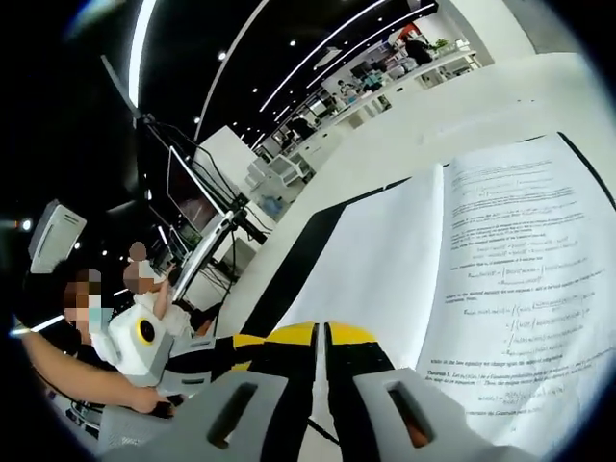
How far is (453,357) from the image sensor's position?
0.270ft

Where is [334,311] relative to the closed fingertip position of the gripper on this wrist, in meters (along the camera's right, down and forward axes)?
(0.014, 0.014, 0.067)

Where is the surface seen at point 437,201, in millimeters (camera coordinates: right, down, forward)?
(126, -35, 183)

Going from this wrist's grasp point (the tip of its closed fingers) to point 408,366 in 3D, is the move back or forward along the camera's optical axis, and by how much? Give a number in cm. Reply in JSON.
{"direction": "back", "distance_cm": 2.5}

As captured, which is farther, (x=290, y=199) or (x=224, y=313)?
(x=290, y=199)

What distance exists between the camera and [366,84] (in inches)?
169.61

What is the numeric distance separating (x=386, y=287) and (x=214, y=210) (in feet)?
1.513

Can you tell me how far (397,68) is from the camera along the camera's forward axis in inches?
103.56

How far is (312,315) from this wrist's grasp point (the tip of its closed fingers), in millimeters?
92

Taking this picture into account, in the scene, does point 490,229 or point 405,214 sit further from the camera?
point 405,214

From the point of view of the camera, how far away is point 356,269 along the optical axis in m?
0.216

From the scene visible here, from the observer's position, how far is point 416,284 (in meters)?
0.142

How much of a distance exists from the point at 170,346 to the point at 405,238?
28.3 cm

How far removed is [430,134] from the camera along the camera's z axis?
1.056 feet

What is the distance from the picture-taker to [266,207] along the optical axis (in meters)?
3.840

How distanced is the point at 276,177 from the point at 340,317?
11.267 ft

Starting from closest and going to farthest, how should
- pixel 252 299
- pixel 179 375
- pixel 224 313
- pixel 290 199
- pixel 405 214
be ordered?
1. pixel 179 375
2. pixel 405 214
3. pixel 252 299
4. pixel 224 313
5. pixel 290 199

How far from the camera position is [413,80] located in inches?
57.10

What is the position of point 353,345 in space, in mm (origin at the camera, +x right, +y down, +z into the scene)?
(17, 50, 82)

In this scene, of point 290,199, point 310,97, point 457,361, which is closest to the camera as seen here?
point 457,361

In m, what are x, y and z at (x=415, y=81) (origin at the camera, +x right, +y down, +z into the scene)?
(1.021, -1.589, 1.458)

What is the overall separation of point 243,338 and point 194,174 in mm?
416

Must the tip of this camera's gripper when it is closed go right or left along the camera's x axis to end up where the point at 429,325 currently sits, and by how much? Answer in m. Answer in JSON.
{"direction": "right", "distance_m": 0.071}

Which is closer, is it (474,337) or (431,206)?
(474,337)

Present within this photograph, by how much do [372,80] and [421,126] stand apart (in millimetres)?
5558

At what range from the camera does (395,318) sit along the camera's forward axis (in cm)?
13.6

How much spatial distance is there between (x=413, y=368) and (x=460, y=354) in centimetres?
3.2
